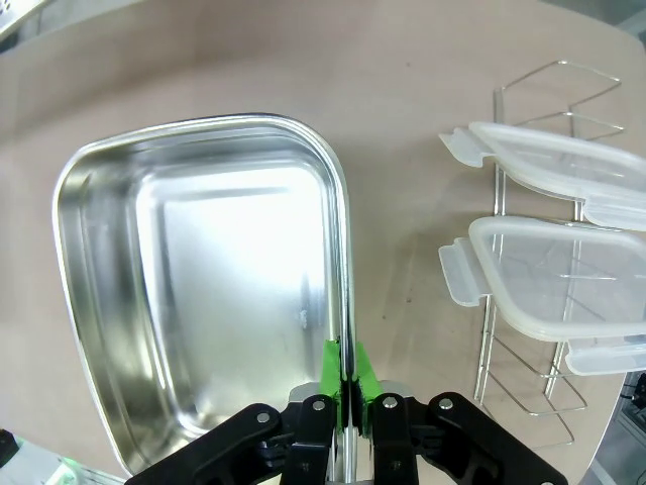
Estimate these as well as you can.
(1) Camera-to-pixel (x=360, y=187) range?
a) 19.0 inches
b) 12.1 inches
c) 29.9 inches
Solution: b)
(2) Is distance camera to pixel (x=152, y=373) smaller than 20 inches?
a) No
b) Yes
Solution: b)
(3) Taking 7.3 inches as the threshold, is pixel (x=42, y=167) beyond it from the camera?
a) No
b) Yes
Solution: b)
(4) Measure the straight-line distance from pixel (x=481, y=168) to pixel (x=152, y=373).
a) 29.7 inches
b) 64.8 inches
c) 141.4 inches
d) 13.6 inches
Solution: d)
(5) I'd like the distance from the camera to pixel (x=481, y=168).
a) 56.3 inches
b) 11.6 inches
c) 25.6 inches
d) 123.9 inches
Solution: b)
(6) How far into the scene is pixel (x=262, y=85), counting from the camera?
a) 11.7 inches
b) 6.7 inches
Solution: a)
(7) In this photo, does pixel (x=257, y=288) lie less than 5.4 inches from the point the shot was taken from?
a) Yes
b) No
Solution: b)
